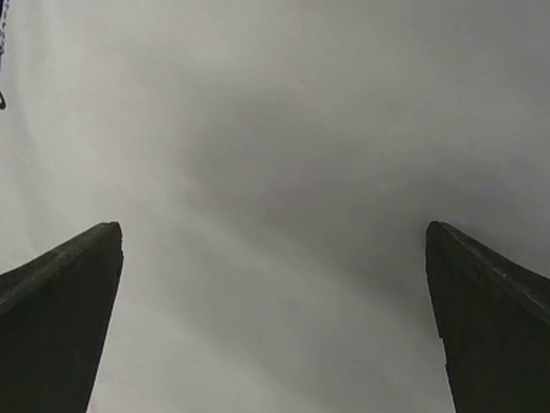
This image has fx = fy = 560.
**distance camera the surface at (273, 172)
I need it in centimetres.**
approx. 16.7 centimetres

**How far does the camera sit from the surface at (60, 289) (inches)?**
approx. 4.3 inches

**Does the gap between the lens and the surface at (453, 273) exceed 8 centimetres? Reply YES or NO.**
YES

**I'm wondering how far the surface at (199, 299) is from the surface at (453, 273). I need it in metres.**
approx. 0.098 metres

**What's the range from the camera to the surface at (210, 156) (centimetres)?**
approx. 17.5 centimetres

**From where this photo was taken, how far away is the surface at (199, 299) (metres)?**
approx. 0.198 metres

